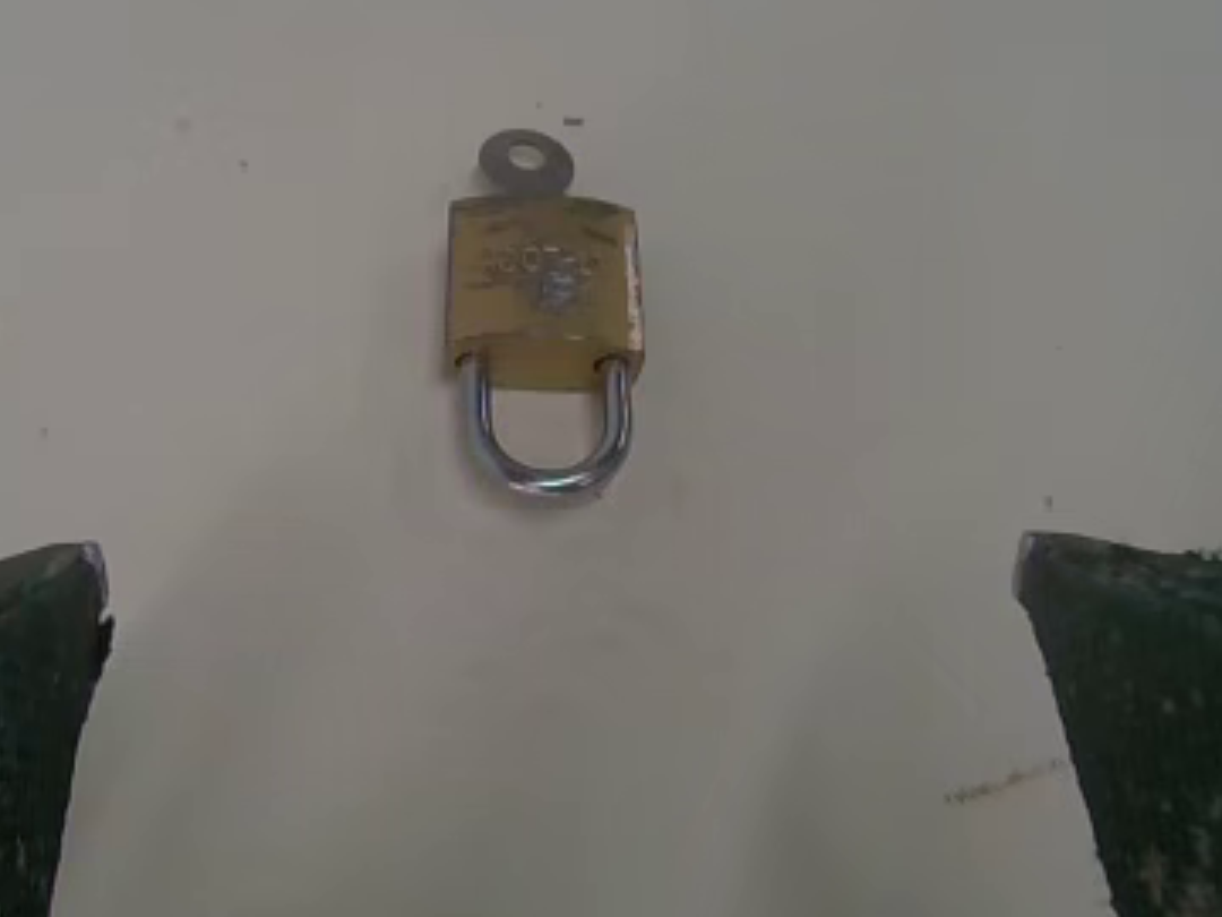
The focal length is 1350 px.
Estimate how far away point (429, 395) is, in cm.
16.3
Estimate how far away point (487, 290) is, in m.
0.16
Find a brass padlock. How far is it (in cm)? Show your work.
Location: (541, 259)
Opposite edges: (446, 312), (639, 312)
Size in pixels = 639 - 446 = 193 px
Physical size ~ 2.3 cm
Distance = focal length * physical size / size in pixels = 1350 * 2.3 / 193 = 16.1 cm
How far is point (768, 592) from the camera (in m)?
0.15
